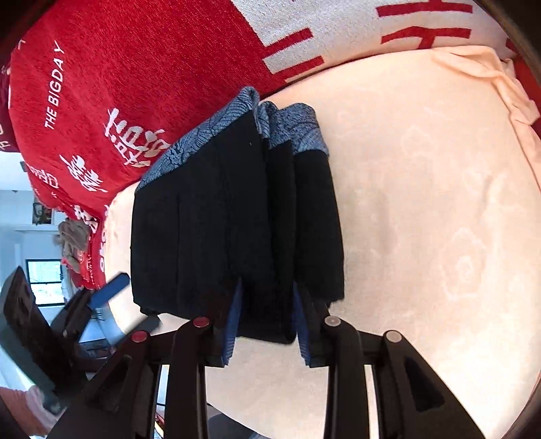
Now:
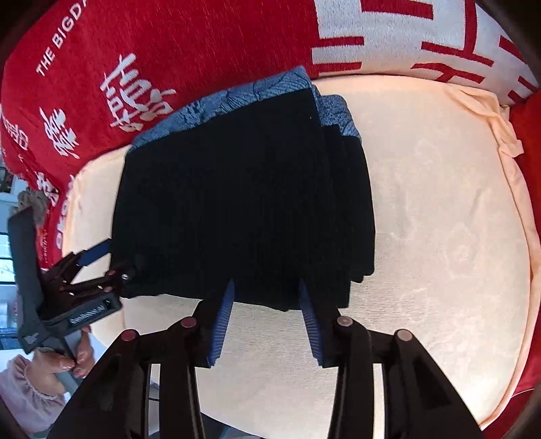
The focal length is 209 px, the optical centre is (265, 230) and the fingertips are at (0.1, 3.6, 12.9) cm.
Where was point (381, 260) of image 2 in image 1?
[358, 283]
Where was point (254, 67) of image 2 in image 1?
[219, 95]
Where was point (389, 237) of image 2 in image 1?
[368, 255]
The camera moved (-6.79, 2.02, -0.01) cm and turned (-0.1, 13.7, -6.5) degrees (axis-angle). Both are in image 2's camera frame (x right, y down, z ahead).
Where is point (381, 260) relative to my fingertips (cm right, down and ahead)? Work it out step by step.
Same point in image 1: (358, 283)
Lens distortion: too large to triangulate
Depth by eye ≈ 16.1 cm
Right of the camera ≈ 10.1 cm
Down from the camera ≈ 2.6 cm
From the fingertips = (right, down, depth) - fingertips = (10.1, 2.6, 16.1) - (0.1, 3.6, 12.9) = (10.0, -1.0, 3.2) cm
Would closing now pinch that exact spot? no
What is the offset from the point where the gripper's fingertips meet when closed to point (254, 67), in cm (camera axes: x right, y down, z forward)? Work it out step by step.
Same point in image 1: (219, 95)
Lens distortion: significant, but it mostly cancels in the depth
Without the rotation = (219, 95) rotated by (0.1, -13.7, 6.5) degrees = (180, 76)
Shift in x = 180 - 254 = -74 px
Pixels from centre = 180 - 265 = -85 px
Depth = (focal length × move right - pixels from centre × move ahead) / shift = (209 × (-6.79) - (-85) × (-0.01)) / (-74) = (-1419.11 - 0.85) / (-74) = -1419.96 / (-74) = 19.2 cm
Right of the camera ≈ -1.4 cm
Down from the camera ≈ -19.5 cm
From the fingertips = (right, down, depth) - fingertips = (-1.4, -19.5, 19.2) - (0.1, 3.6, 12.9) = (-1.5, -23.1, 6.3) cm
Would closing now pinch that exact spot? no
